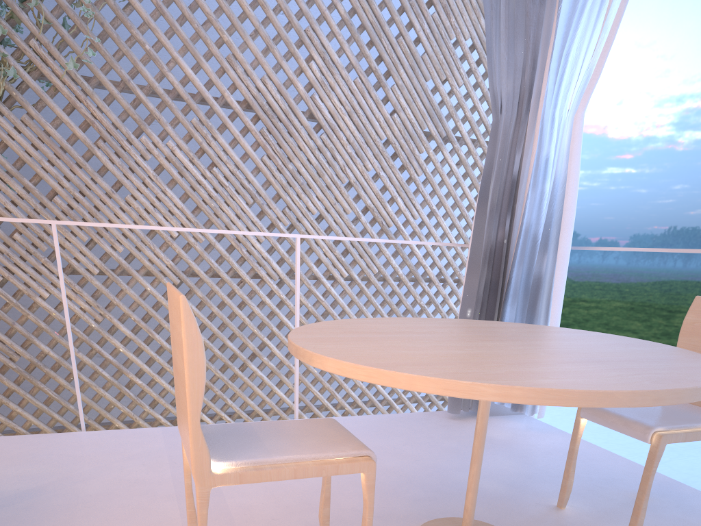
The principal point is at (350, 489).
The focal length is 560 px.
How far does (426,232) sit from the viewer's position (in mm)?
4505

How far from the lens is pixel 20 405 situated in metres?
2.78

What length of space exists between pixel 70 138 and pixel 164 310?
1.60 metres

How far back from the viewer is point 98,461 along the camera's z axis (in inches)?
49.2

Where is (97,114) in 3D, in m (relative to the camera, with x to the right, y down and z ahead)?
(-1.10, -1.63, 2.44)

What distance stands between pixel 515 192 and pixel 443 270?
1991 millimetres

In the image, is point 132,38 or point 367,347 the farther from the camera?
point 132,38

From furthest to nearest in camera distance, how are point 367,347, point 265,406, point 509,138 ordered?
point 265,406 > point 509,138 > point 367,347

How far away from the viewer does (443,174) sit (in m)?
3.26

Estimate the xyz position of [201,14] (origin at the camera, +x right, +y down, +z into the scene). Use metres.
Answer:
(-0.92, -2.94, 3.48)

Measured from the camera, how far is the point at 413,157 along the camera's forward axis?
315 cm

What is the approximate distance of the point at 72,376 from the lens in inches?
111

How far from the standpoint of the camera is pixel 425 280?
3.59m

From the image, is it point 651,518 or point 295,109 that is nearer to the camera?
point 651,518

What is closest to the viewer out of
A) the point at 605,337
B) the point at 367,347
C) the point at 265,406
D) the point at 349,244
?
the point at 367,347

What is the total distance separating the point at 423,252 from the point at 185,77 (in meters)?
2.39

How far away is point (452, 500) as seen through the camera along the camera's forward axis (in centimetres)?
114

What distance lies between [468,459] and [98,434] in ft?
3.04

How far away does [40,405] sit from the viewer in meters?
2.76

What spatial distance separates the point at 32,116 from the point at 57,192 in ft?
0.92

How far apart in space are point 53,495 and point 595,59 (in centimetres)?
149

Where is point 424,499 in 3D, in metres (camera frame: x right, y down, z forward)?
(0.15, 0.02, 1.14)
